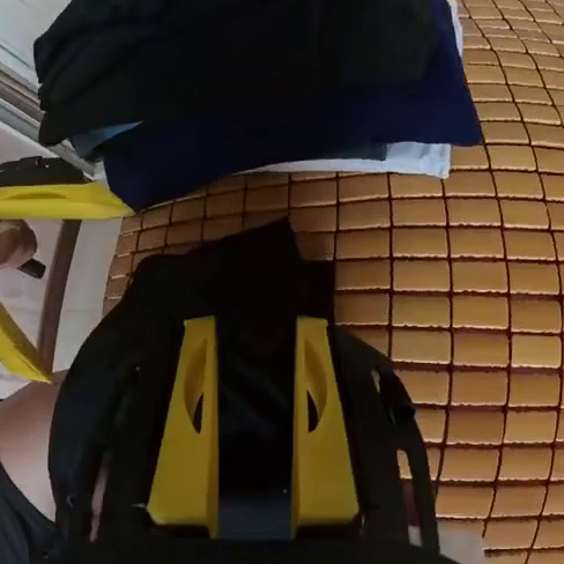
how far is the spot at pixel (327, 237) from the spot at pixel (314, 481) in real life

around 0.246 m

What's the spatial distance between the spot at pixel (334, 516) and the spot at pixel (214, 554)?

around 0.026 m

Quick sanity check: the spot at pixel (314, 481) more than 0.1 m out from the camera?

no

